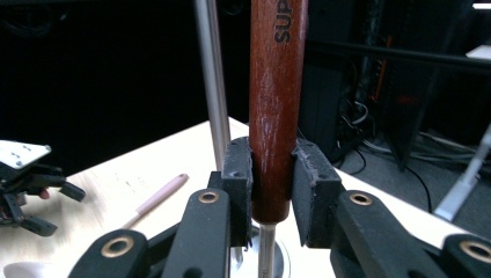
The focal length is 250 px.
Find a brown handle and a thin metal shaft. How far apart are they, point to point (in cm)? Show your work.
Brown handle: at (278, 15), depth ≈ 7.6 cm
Thin metal shaft: at (266, 228), depth ≈ 10.6 cm
Difference in the image plane ≈ 7.5 cm
Depth difference = 10.6 - 7.6 = 3.0 cm
Straight-line distance = sqrt(difference in the image plane^2 + depth difference^2) = sqrt(7.5^2 + 3.0^2) = 8.1 cm
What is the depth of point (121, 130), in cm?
114.0
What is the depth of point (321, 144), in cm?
156.3
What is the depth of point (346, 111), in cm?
155.0
